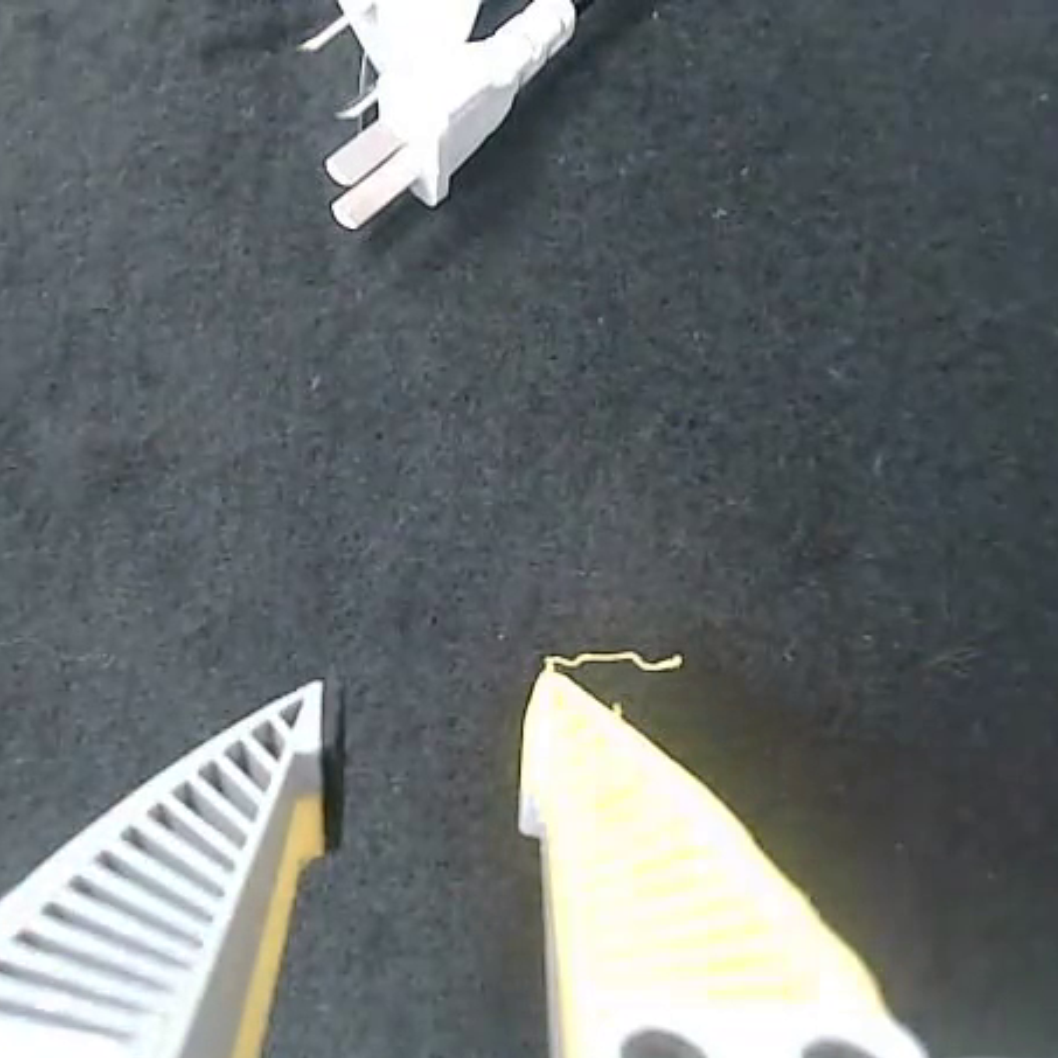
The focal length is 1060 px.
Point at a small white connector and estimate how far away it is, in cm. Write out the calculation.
Pixel: (442, 99)
Edges: (394, 64), (486, 136)
Apparent span = sqrt((486 - 394)^2 + (136 - 64)^2) = 117 px
True span: about 2.0 cm
Depth = focal length * true span / apparent span = 1060 * 2.0 / 117 = 18.1 cm
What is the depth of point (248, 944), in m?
0.093
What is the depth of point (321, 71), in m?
0.200
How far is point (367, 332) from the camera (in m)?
0.180
